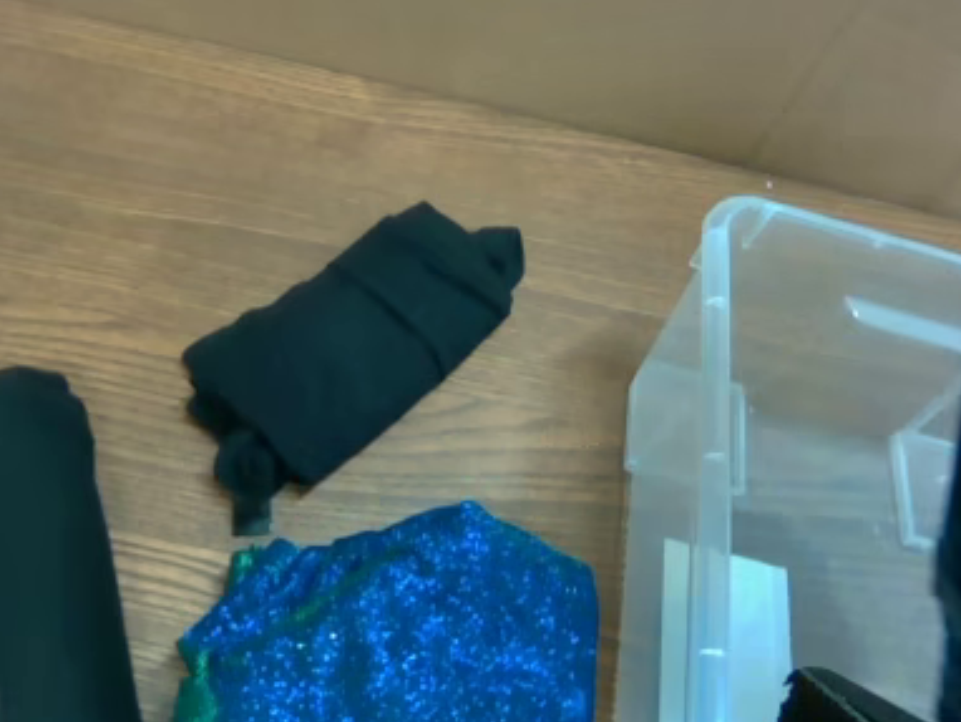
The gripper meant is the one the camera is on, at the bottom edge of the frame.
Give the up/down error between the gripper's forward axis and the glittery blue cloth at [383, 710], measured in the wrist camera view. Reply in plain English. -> Looks like 17.6 cm down.
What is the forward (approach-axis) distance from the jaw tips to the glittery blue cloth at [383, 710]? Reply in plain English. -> Estimated 16.5 cm.
